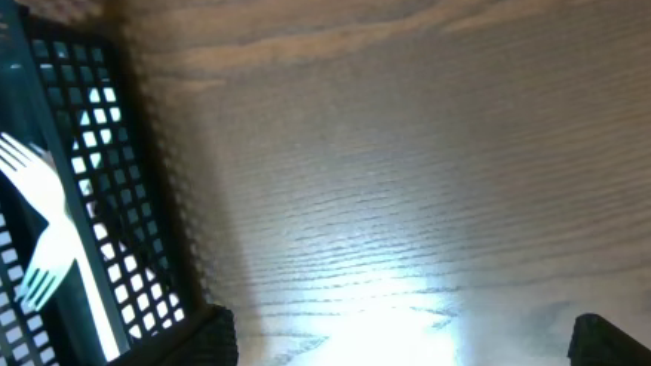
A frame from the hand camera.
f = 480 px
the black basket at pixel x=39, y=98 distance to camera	9 inches.
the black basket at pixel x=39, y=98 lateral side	Left.
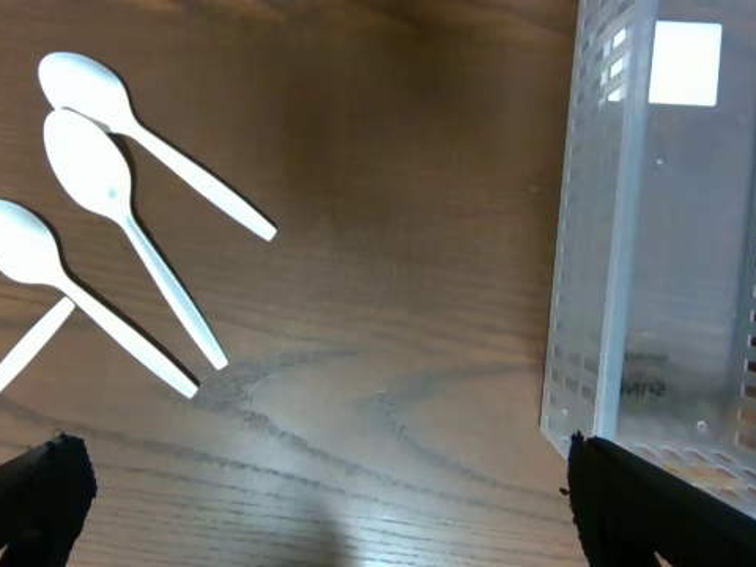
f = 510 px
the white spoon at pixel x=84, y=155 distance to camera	11 inches.
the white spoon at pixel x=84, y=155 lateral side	Left.
